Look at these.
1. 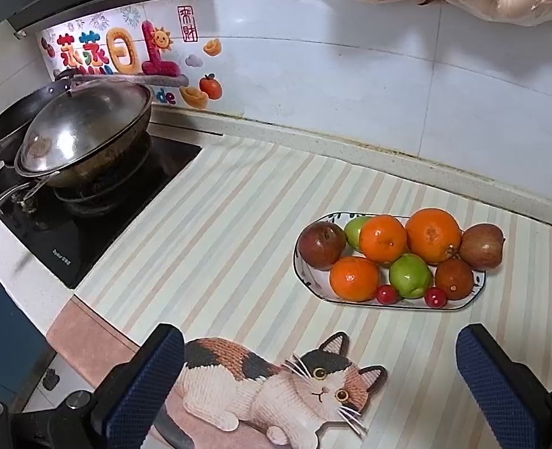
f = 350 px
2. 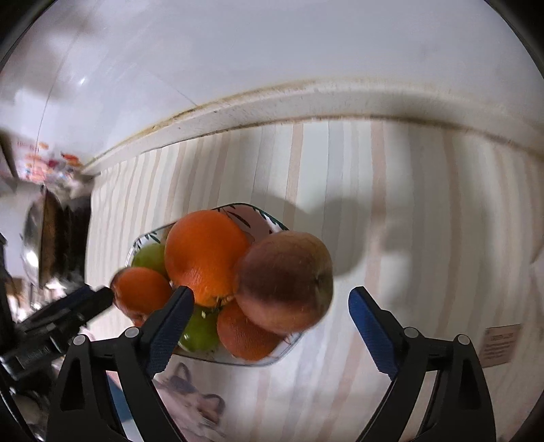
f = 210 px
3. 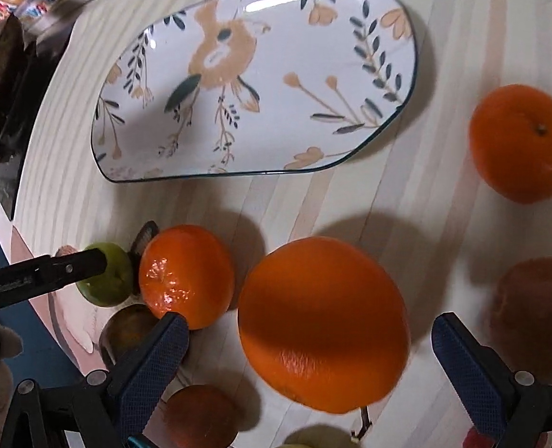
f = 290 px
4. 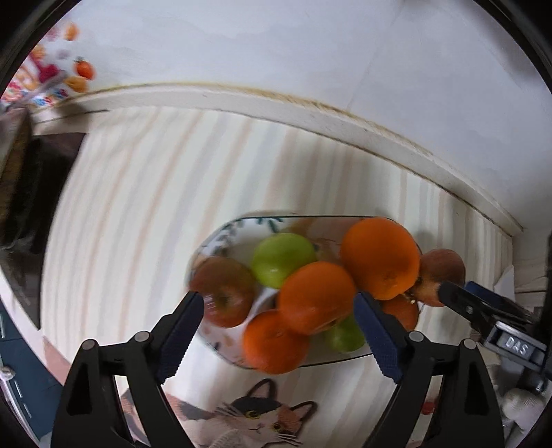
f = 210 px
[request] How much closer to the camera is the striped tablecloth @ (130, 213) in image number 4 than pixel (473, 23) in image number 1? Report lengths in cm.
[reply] 12.5cm.
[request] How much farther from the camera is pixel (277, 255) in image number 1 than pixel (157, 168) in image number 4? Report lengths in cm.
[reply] 27.3cm.
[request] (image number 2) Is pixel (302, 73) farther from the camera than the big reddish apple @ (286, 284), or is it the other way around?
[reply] Pixel (302, 73).
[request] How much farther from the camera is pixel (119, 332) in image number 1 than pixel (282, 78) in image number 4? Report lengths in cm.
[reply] 25.7cm.
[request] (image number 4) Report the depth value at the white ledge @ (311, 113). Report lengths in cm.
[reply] 23.3cm.
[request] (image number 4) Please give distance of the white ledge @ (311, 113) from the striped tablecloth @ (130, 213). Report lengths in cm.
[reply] 26.4cm.
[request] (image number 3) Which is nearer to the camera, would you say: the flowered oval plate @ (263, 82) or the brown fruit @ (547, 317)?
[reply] The brown fruit.
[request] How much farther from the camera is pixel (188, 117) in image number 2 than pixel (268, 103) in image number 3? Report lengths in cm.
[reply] 3.7cm.
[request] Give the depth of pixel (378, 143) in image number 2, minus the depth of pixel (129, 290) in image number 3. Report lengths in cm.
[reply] -4.3cm.
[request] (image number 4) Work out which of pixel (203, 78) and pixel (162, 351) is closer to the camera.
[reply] Pixel (162, 351).
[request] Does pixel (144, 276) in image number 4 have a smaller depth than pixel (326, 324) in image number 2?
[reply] No.
